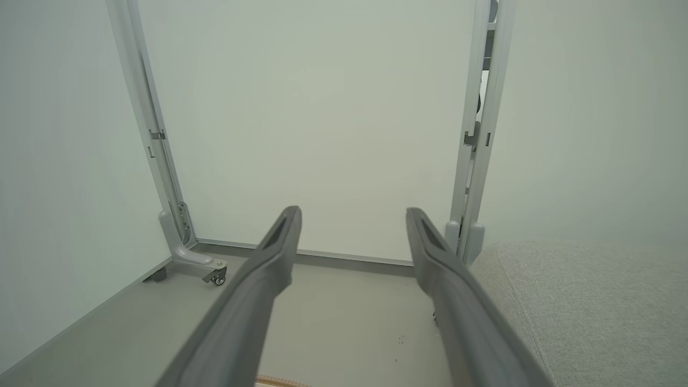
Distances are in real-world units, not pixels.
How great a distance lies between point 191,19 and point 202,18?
0.131ft

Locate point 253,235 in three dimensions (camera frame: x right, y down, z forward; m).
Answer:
(-0.329, 0.157, 0.975)

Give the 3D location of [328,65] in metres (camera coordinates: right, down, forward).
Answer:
(-0.039, -0.346, 0.711)

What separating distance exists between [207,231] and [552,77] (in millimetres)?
1189

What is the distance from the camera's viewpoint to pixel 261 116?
805 mm

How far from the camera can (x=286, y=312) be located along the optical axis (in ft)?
2.564

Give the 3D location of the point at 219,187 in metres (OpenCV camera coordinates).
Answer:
(-0.442, -0.018, 0.936)

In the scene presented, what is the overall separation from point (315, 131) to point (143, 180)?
55.6cm

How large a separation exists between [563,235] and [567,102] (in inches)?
14.03

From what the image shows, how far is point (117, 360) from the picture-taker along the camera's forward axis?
65.0 centimetres

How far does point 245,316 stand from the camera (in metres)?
0.067

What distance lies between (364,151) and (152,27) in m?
0.752

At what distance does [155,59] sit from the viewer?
0.813m

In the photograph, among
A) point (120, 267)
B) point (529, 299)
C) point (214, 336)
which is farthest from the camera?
point (120, 267)

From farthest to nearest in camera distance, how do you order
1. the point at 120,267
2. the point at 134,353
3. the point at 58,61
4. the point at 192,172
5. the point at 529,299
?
the point at 192,172, the point at 120,267, the point at 134,353, the point at 58,61, the point at 529,299

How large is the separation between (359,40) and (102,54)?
2.207 ft

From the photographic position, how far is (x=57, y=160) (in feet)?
1.940

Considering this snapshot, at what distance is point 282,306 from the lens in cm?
80.5

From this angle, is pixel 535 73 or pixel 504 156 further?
pixel 504 156

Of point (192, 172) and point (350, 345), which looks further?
point (192, 172)

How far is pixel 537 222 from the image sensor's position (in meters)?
0.724

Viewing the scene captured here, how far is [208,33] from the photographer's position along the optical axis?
0.747 metres
